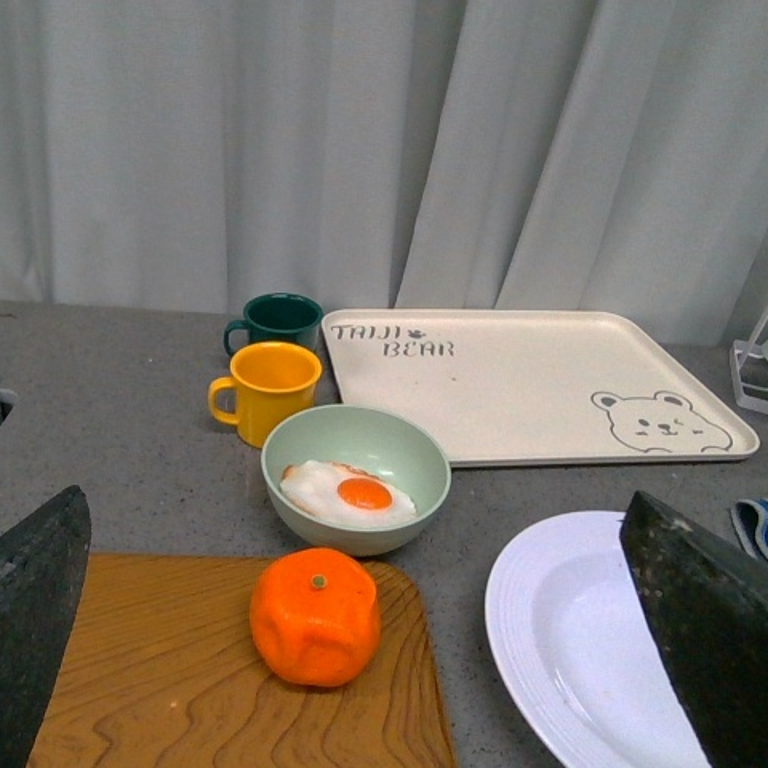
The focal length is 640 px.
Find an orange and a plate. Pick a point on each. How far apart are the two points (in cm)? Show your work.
Orange: at (316, 620), depth: about 33.2 cm
Plate: at (511, 388), depth: about 65.4 cm
Difference across the image: about 24.5 cm
Depth difference = 65.4 - 33.2 = 32.2 cm
Straight-line distance = sqrt(difference across the image^2 + depth difference^2) = sqrt(24.5^2 + 32.2^2) = 40.5 cm
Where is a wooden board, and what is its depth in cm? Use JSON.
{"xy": [167, 684], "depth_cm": 35.6}
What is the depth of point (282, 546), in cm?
46.4
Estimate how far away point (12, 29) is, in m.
0.612
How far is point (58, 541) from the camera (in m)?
0.088
